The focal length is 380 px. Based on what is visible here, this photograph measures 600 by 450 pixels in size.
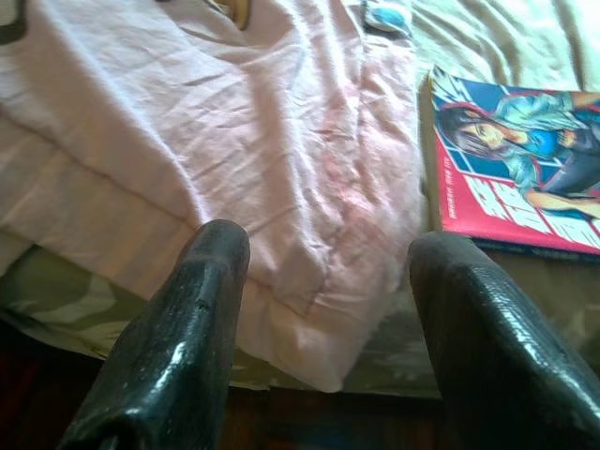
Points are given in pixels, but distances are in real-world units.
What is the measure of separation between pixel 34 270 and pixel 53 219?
5.2 centimetres

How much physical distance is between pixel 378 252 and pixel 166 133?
14.5 cm

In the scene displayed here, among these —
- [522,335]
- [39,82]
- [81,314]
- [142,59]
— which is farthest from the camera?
[81,314]

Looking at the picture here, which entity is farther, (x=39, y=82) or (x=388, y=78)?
(x=388, y=78)

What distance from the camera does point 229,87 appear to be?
253 millimetres

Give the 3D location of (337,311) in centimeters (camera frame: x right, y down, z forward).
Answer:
(2.1, 5.3, 23.0)

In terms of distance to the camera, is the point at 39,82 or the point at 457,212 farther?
the point at 457,212

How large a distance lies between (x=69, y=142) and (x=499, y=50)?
36.6 cm

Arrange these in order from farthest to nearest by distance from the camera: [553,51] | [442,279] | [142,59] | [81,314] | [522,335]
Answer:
[553,51] → [81,314] → [142,59] → [442,279] → [522,335]

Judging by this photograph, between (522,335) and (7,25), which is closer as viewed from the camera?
(522,335)

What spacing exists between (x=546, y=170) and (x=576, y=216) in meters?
0.04

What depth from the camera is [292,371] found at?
0.24m

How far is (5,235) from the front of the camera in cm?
21.2

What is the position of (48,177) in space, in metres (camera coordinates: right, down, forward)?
(-0.138, -0.025, 0.203)

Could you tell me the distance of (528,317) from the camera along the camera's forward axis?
60 millimetres

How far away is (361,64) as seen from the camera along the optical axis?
0.965 ft

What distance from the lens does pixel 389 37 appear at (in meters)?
0.32

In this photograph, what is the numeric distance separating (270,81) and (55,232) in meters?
0.16

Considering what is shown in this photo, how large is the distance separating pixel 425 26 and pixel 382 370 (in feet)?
1.08

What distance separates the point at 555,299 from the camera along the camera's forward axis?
253 millimetres

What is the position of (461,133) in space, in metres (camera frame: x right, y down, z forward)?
(0.116, -0.066, 0.275)

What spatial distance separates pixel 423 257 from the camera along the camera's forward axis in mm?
92

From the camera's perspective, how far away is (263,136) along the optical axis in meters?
0.24
